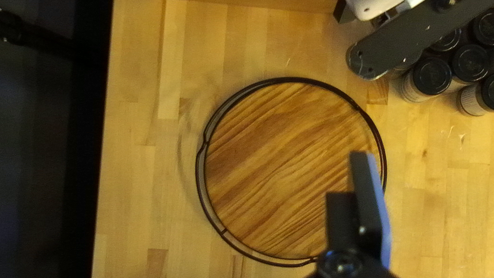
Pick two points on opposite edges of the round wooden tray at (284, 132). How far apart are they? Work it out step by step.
Physical span ≈ 24.5 cm
Edges: (220, 235), (346, 94)
Apparent span = √((346 − 220)² + (235 − 94)²) = 189 px
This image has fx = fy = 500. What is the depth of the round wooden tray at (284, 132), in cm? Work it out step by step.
Depth = focal length × physical span ÷ apparent span = 500 × 24.5 ÷ 189 = 64.8 cm
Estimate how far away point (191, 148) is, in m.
0.675
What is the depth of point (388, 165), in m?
0.669
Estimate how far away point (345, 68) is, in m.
0.674
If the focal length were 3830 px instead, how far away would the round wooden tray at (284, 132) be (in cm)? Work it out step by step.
Depth = focal length × physical span ÷ apparent span = 3830 × 24.5 ÷ 189 = 496.5 cm
